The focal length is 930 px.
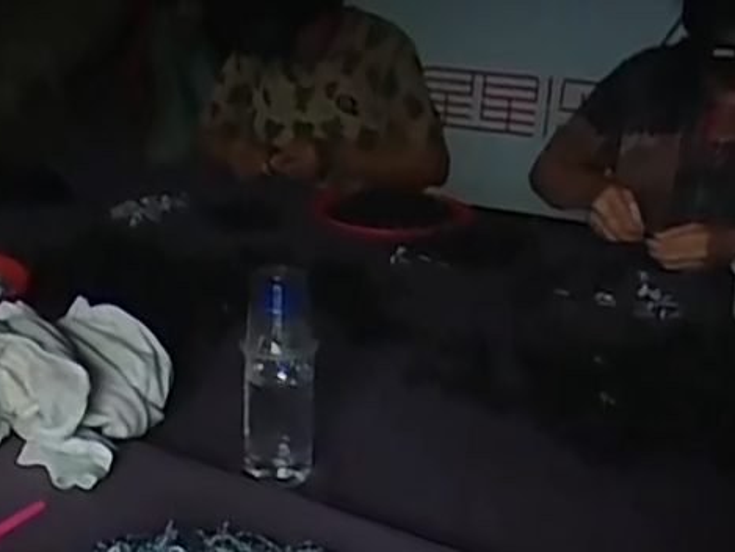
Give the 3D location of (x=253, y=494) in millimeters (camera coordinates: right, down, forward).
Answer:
(-91, 173, 735)

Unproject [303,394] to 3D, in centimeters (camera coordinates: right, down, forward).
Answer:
(-5.6, 10.2, 80.6)

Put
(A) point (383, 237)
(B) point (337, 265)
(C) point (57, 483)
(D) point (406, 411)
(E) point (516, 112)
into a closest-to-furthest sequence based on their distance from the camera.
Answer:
(C) point (57, 483) → (D) point (406, 411) → (B) point (337, 265) → (A) point (383, 237) → (E) point (516, 112)

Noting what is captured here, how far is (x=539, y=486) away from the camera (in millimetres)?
867

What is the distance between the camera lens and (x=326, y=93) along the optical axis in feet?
6.049

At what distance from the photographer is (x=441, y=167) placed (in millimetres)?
2387

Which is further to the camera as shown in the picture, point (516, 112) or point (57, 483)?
point (516, 112)

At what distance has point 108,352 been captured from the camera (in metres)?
0.836

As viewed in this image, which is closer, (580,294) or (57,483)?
(57,483)

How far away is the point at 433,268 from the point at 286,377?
570 millimetres

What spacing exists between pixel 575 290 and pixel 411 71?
0.953 meters

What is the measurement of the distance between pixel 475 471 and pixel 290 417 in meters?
0.189

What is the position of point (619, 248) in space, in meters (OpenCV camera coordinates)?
(0.365, -0.040, 1.370)

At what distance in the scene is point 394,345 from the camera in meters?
1.064

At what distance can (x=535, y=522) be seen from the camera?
841mm

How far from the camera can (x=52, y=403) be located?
0.739m

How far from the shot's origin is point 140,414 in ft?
2.699

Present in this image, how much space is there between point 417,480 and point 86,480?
0.312m

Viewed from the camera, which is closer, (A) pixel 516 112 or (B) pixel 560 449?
(B) pixel 560 449

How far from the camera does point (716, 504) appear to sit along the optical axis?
85.0cm

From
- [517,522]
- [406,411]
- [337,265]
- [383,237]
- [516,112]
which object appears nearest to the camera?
[517,522]

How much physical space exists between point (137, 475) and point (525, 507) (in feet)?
1.148

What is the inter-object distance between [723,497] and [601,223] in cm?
54.3
